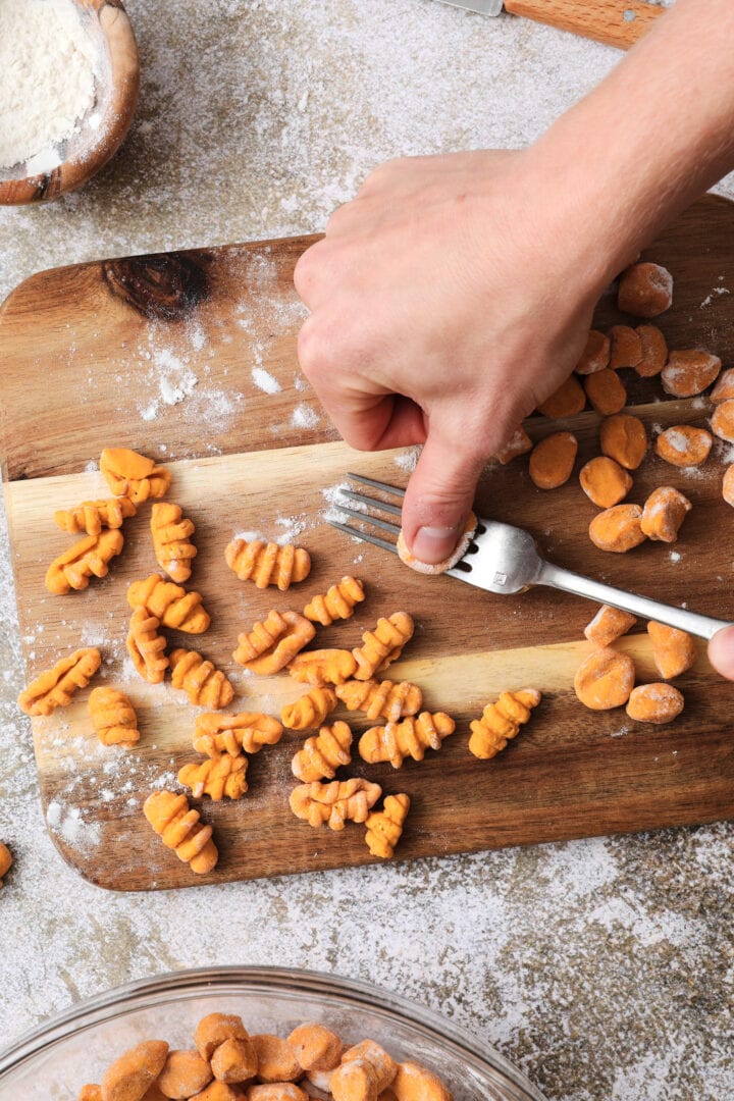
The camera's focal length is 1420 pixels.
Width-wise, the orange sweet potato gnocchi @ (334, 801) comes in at 19 millimeters.
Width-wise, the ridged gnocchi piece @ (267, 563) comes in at 17 millimeters.
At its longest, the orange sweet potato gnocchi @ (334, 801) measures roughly 34 millimeters.
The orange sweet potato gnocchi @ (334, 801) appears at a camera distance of 534 millimeters.
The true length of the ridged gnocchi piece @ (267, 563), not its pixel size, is 33 millimeters.
